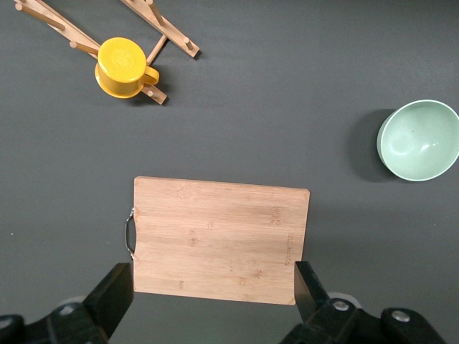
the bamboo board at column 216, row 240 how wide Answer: 32.2cm.
